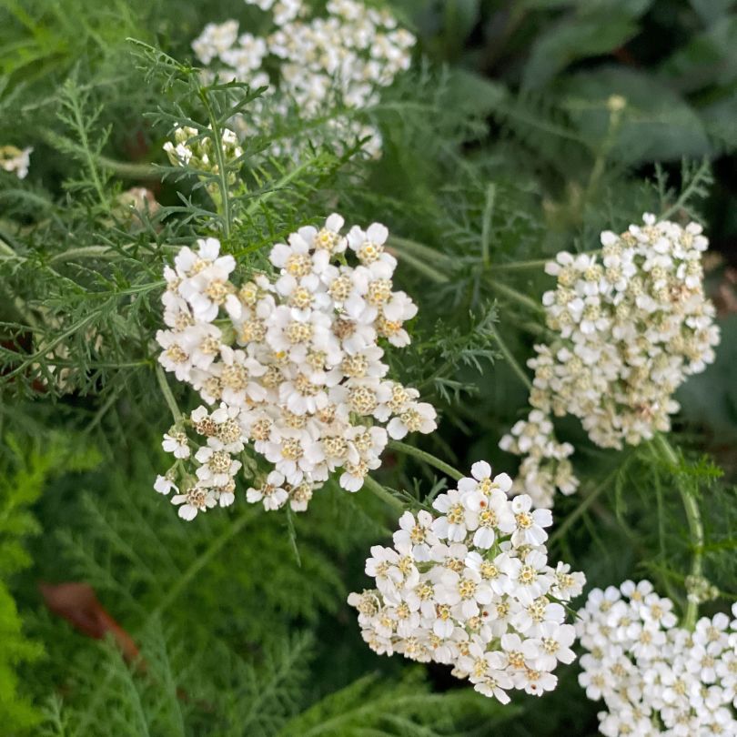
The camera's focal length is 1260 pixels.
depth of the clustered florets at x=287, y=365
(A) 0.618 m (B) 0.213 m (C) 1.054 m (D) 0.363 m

(B)

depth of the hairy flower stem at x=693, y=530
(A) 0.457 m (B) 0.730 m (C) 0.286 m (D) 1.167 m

(C)

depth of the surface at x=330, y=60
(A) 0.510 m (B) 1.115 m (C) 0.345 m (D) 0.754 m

(C)

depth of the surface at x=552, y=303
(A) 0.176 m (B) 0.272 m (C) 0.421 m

(B)

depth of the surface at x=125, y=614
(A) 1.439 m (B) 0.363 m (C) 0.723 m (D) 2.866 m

(B)

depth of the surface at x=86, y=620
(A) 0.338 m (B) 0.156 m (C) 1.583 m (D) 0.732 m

(A)

